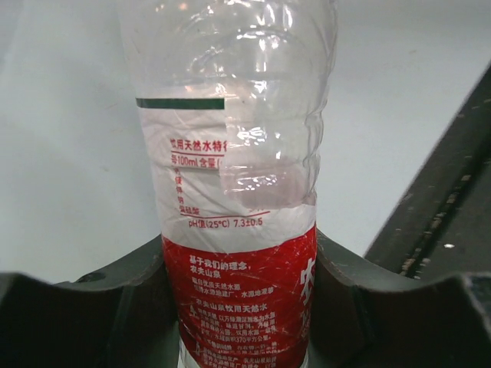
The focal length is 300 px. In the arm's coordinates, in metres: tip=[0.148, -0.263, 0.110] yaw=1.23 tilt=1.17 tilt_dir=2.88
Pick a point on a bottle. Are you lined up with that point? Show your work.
Bottle: at (229, 73)
Where the gripper would land if lowered vertically: (244, 221)
Error right in the image ~ 0.016 m (measured in the arm's xy plane; from this camera angle, the point appears left of the landing spot)
Error up in the image ~ 0.017 m
Image right, in the arm's axes = (cos(yaw), sin(yaw)) = (cos(1.23), sin(1.23)) = (0.334, 0.942)
Image up, in the arm's axes = (-sin(yaw), cos(yaw)) = (-0.942, 0.334)
Move = error right * image right + error up * image up = 0.016 * (0.334, 0.942) + 0.017 * (-0.942, 0.334) = (-0.011, 0.021) m
Target = tip + move = (0.148, -0.263) + (-0.011, 0.021) = (0.137, -0.242) m
Length of the move = sqrt((-0.011)**2 + 0.021**2) = 0.024 m
Lined up (within 0.02 m)? 0.024 >= 0.02, so no
